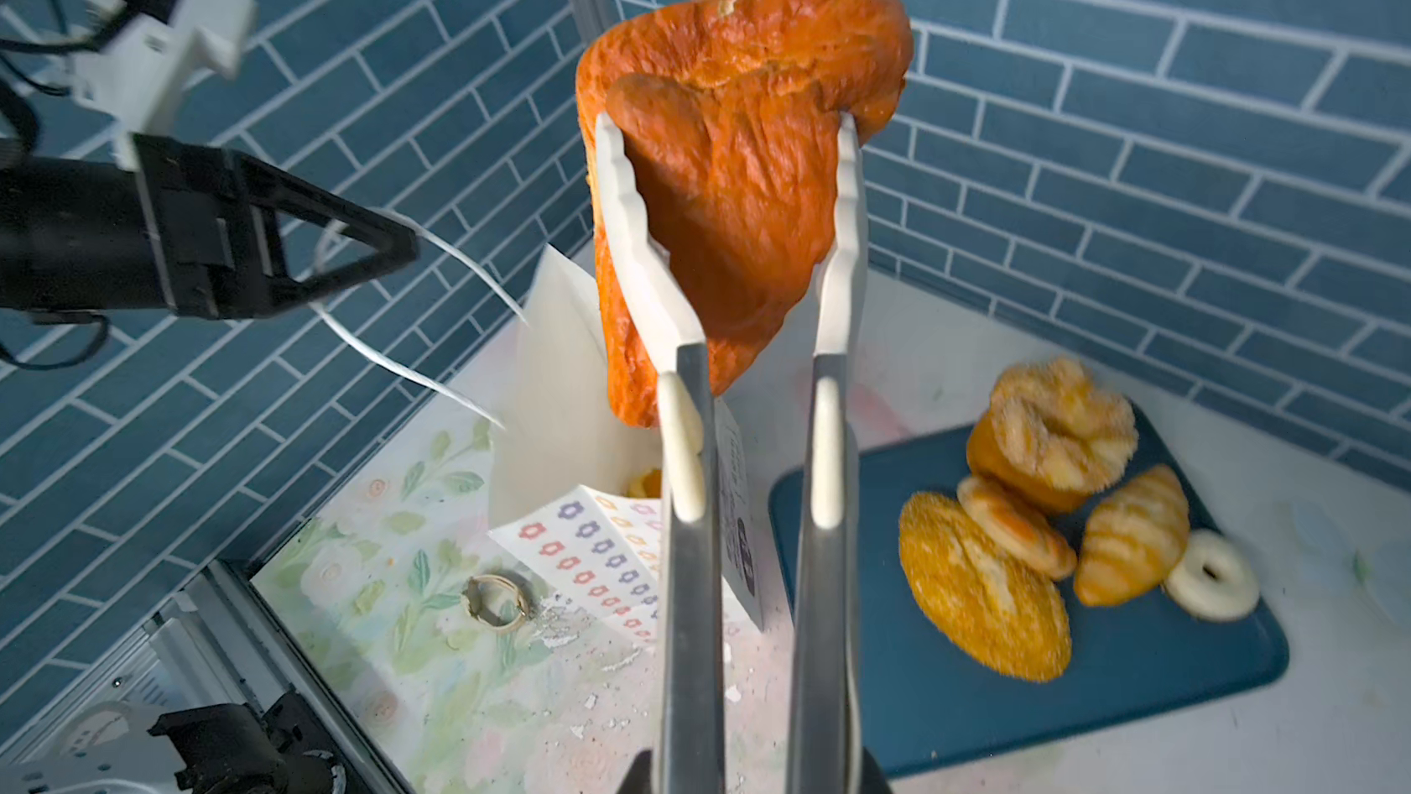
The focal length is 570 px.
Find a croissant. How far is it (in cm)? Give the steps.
Pixel: (1132, 537)
Edge pixels: (1074, 583), (1187, 502)
Apparent size = sqrt((1187 - 1074)**2 + (583 - 502)**2) = 139 px
Real size ~ 11.3 cm
Depth = focal length * real size / apparent size = 570 * 11.3 / 139 = 46.3 cm
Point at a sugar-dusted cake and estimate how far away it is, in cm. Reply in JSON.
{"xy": [1054, 432], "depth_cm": 50.4}
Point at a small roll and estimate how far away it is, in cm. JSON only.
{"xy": [1014, 527], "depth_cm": 44.5}
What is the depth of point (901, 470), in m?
0.58
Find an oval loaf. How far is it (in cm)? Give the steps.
Pixel: (985, 598)
Edge pixels: (945, 634), (1011, 555)
Apparent size = sqrt((1011 - 945)**2 + (634 - 555)**2) = 103 px
Real size ~ 8.1 cm
Depth = focal length * real size / apparent size = 570 * 8.1 / 103 = 44.8 cm
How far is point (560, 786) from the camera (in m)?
0.49
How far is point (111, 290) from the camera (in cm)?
23.3
